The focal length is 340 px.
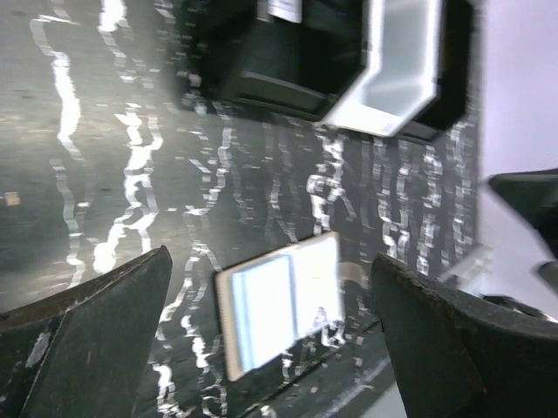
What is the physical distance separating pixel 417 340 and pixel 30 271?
0.213m

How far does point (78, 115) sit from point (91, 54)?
0.040m

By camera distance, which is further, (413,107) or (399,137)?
(399,137)

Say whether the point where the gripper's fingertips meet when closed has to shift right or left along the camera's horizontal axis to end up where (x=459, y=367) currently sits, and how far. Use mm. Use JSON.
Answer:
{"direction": "right", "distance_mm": 43}

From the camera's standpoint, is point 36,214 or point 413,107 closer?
point 36,214

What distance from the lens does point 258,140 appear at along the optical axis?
1.017 ft

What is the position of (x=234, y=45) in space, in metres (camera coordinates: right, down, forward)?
(-0.025, -0.107, 0.219)

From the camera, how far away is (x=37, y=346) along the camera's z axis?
65mm

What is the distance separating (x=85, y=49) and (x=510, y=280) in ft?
2.917

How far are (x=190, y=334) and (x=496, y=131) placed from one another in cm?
74.2

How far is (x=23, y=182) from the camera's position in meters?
0.195

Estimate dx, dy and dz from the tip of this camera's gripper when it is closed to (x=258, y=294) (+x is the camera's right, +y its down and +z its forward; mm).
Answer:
(-11, 57, 160)

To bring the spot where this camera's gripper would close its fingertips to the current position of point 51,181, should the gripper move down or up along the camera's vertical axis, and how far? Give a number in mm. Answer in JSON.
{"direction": "up", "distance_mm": 37}

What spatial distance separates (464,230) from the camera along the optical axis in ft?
2.243

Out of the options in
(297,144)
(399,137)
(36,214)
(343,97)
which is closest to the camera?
(36,214)

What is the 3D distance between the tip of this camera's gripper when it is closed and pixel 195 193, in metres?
0.140

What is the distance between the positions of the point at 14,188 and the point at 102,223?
0.171ft

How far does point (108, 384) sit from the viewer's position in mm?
92

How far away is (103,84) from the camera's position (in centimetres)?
21.9

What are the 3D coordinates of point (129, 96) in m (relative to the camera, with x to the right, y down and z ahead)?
(-0.098, -0.078, 0.231)

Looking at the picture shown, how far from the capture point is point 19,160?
193 millimetres

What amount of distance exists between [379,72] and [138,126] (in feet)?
0.921

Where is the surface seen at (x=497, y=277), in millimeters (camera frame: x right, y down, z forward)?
(516, 152, 777)

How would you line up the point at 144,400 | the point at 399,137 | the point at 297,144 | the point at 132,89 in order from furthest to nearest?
1. the point at 399,137
2. the point at 297,144
3. the point at 144,400
4. the point at 132,89

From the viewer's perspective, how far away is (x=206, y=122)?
0.893 feet

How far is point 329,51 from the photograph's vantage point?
11.57 inches

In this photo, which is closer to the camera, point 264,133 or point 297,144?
point 264,133
